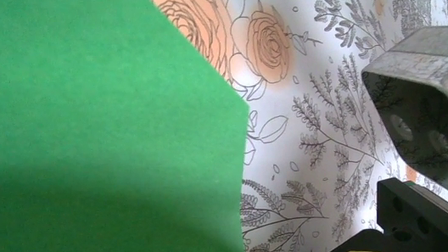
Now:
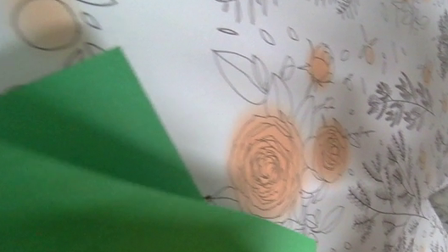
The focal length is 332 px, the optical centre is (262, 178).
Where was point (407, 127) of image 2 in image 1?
[359, 55]
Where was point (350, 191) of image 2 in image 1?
[296, 102]
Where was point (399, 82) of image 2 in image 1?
[349, 1]
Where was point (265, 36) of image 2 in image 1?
out of view
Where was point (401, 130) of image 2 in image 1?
[353, 55]
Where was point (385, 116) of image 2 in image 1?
[335, 32]
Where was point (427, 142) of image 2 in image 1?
hidden
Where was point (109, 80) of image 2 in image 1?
out of view
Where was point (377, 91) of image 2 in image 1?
out of view
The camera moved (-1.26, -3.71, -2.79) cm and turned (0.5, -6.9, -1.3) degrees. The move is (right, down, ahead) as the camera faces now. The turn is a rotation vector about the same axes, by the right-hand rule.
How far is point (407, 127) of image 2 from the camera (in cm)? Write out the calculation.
Same point in image 1: (359, 55)
Lens distortion: small
With the camera's turn undone = (359, 55) rotated by (-0.5, 6.9, 1.3) degrees = (407, 56)
Shift in y = 56 - 127 = -71 px
Pixels from centre = 56 - 178 = -122 px
Depth = (focal length * move down - pixels from centre * move ahead) / shift = (332 * (-3.71) - (-122) * (-2.79)) / (-71) = (-1231.72 - 340.38) / (-71) = -1572.1 / (-71) = 22.1 cm
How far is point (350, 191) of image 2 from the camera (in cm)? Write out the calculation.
Same point in image 1: (296, 102)
Lens distortion: small
With the camera's turn undone = (296, 102) rotated by (-0.5, 6.9, 1.3) degrees = (339, 105)
Shift in y = 105 - 191 = -86 px
Pixels from centre = 105 - 178 = -73 px
Depth = (focal length * move down - pixels from centre * move ahead) / shift = (332 * (-3.71) - (-73) * (-2.79)) / (-86) = (-1231.72 - 203.67) / (-86) = -1435.39 / (-86) = 16.7 cm
